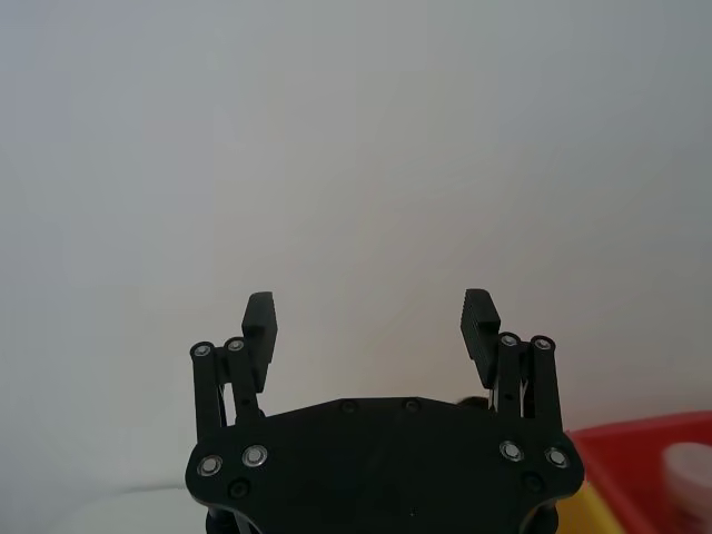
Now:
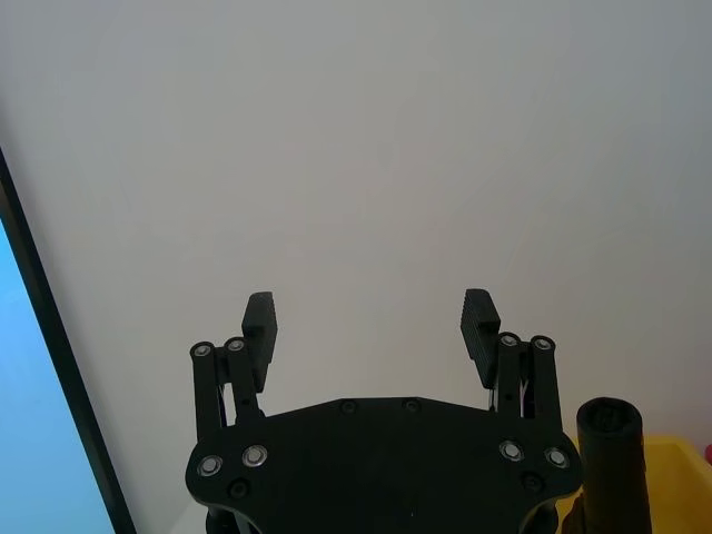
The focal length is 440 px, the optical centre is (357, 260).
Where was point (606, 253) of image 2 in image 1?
[487, 254]
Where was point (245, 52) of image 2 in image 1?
[106, 34]
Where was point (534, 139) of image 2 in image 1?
[417, 142]
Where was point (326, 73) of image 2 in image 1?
[201, 63]
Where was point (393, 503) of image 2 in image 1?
on the gripper
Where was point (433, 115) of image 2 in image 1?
[316, 113]
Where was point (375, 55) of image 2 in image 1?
[253, 46]
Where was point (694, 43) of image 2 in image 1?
[558, 58]
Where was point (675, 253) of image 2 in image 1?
[548, 254]
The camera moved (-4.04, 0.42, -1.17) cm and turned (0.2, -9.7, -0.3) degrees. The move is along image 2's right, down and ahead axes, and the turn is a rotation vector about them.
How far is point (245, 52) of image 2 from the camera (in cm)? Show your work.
In image 1: (106, 34)
Lens distortion: small
Corrected for the turn = (106, 34) rotated by (-0.2, 9.7, 0.3) degrees = (198, 52)
Shift in x = 198 - 245 = -47 px
Pixels from centre = 198 - 357 = -159 px
Depth = (focal length * move right - pixels from centre * move ahead) / shift = (440 * (-4.04) - (-159) * (-1.17)) / (-47) = (-1777.6 - 186.03) / (-47) = -1963.63 / (-47) = 41.8 cm
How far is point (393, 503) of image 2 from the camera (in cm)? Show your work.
In image 1: it moves with the camera, so can't triangulate
Depth ≈ 9.7 cm
